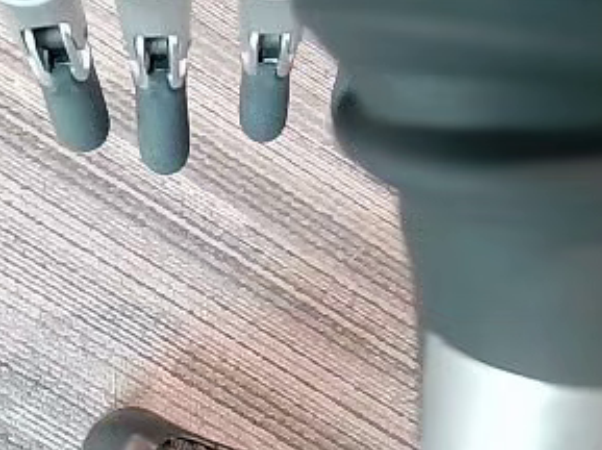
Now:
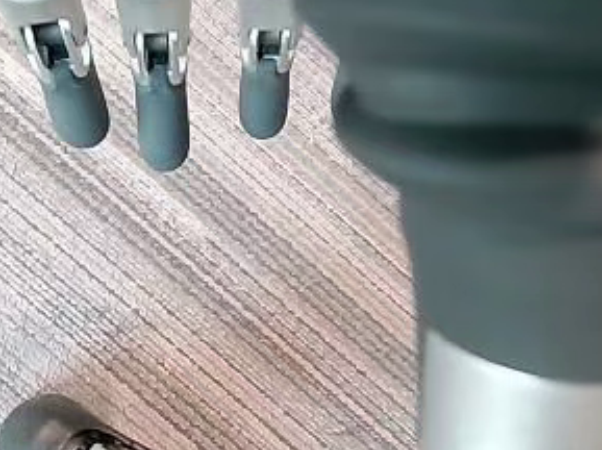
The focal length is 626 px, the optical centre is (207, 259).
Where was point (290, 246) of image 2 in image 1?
[332, 220]
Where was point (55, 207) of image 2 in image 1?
[90, 220]
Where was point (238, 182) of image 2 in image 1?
[268, 163]
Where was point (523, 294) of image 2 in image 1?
on the gripper
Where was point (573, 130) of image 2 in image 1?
on the gripper
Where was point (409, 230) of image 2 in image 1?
on the gripper
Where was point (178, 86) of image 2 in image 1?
on the gripper
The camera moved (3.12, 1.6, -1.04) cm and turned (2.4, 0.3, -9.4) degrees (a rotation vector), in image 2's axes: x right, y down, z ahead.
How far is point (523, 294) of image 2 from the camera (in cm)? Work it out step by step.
Same point in image 1: it moves with the camera, so can't triangulate
Estimated depth: about 5.0 cm
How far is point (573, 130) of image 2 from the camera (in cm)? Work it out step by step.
Same point in image 1: it moves with the camera, so can't triangulate
Estimated depth: about 4.4 cm
